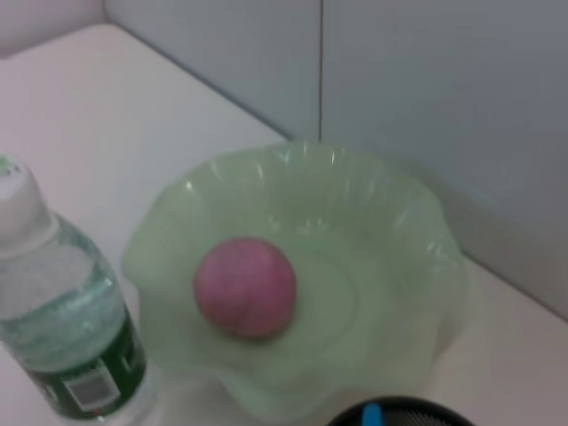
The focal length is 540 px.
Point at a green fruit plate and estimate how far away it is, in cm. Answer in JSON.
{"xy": [382, 266], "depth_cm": 38.4}
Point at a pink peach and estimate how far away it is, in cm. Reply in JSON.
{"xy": [246, 287], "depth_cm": 32.4}
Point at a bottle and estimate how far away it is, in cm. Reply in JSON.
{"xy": [61, 328], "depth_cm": 24.9}
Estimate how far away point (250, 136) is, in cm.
51.7
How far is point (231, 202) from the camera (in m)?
0.410
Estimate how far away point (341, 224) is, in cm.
41.1
